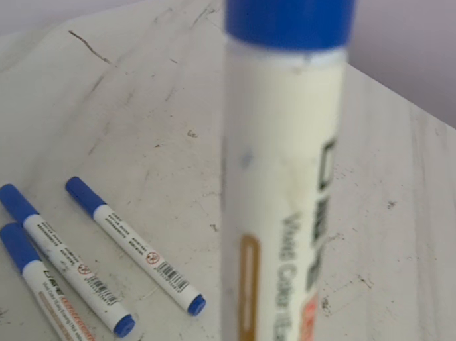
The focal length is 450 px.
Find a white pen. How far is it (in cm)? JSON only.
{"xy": [145, 255], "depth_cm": 31.2}
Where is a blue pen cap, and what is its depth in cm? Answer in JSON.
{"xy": [16, 241], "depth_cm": 29.7}
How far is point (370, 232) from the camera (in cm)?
39.8
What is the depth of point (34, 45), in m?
0.467
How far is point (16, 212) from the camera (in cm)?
31.3
